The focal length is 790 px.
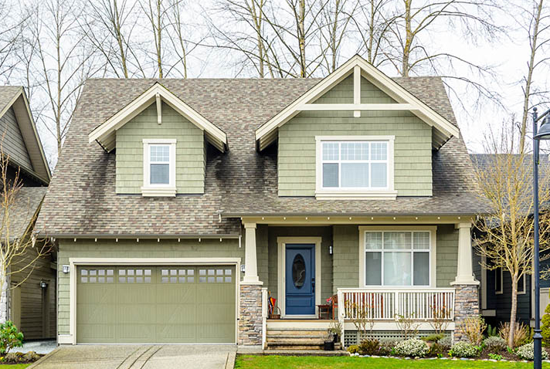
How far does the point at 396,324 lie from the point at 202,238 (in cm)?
539

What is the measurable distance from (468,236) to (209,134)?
291 inches

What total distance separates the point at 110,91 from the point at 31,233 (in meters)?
5.16

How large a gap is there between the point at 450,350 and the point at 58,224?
405 inches

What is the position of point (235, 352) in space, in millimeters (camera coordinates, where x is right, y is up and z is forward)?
(-903, -3891, 18292)

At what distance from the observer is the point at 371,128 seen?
69.3 ft

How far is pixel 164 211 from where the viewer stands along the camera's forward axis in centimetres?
2090

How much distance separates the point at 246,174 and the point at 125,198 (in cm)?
338

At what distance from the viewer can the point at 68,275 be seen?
20.5 meters

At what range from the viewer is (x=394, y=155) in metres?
21.0

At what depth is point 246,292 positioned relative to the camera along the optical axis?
771 inches

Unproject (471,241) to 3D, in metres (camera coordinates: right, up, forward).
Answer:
(5.53, -1.60, 22.07)

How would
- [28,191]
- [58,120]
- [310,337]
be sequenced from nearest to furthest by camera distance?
[310,337] → [28,191] → [58,120]

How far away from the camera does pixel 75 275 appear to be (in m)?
20.6

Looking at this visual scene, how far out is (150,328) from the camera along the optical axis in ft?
67.7

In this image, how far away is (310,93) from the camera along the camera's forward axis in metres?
20.7

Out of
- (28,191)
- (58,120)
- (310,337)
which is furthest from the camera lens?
(58,120)

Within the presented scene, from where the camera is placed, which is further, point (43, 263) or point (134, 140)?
point (43, 263)

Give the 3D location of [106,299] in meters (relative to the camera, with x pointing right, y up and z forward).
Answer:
(-4.42, -3.00, 20.73)

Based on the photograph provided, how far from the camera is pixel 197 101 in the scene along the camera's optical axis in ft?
79.9

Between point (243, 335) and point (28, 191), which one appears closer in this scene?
point (243, 335)

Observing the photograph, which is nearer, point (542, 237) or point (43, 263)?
point (542, 237)

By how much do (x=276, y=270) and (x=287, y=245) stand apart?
2.43ft
